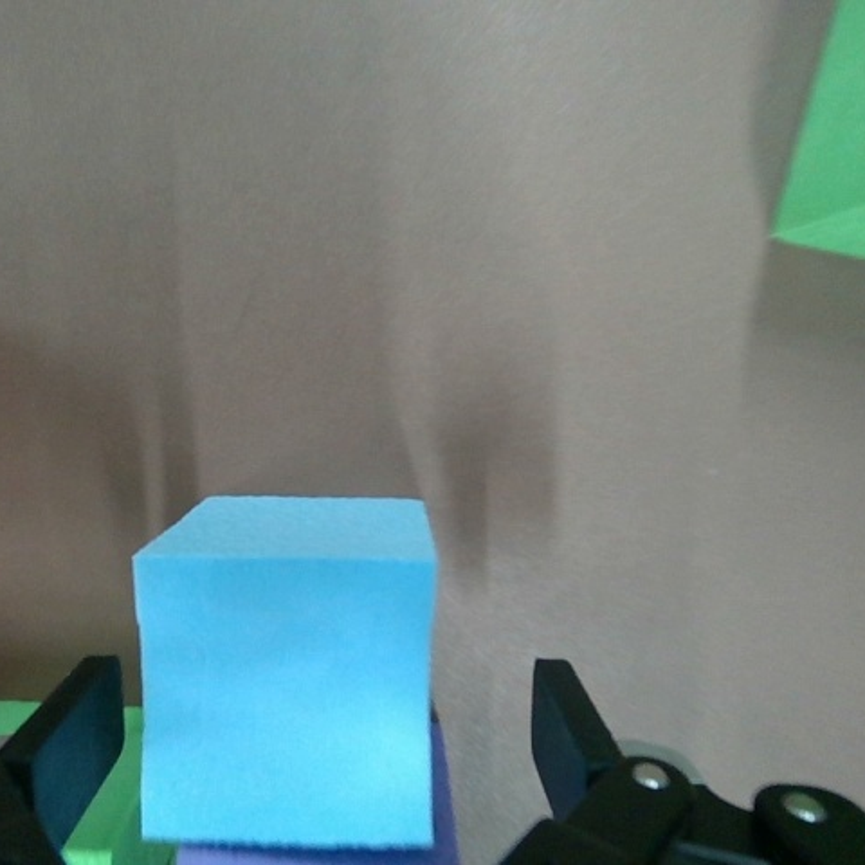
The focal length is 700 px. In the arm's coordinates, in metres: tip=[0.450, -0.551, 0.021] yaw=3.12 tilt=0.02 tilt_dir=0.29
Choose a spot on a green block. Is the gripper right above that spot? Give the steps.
Green block: pixel (864, 188)
Spot straight below the gripper: (327, 704)
Error right in the image ≈ 0.120 m
Error up in the image ≈ 0.115 m
Image right, in the arm's axes = (cos(yaw), sin(yaw)) = (cos(3.12), sin(3.12)) = (-1.000, 0.022)
Image up, in the arm's axes = (-sin(yaw), cos(yaw)) = (-0.022, -1.000)
Move = error right × image right + error up × image up = 0.120 × (-1.000, 0.022) + 0.115 × (-0.022, -1.000) = (-0.123, -0.112) m
New position = tip + move = (0.450, -0.551) + (-0.123, -0.112) = (0.327, -0.663) m
Length of the move = √((-0.123)² + (-0.112)²) = 0.166 m
Lined up (within 0.02 m)? 0.166 ≥ 0.02, so no
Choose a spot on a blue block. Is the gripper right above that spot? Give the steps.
Blue block: pixel (287, 608)
Spot straight below the gripper: (327, 704)
Error right in the image ≈ -0.003 m
Error up in the image ≈ 0.035 m
Image right, in the arm's axes = (cos(yaw), sin(yaw)) = (cos(3.12), sin(3.12)) = (-1.000, 0.022)
Image up, in the arm's axes = (-sin(yaw), cos(yaw)) = (-0.022, -1.000)
Move = error right × image right + error up × image up = -0.003 × (-1.000, 0.022) + 0.035 × (-0.022, -1.000) = (0.002, -0.035) m
New position = tip + move = (0.450, -0.551) + (0.002, -0.035) = (0.452, -0.586) m
Length of the move = √(0.002² + (-0.035)²) = 0.035 m
Lined up (within 0.02 m)? 0.035 ≥ 0.02, so no
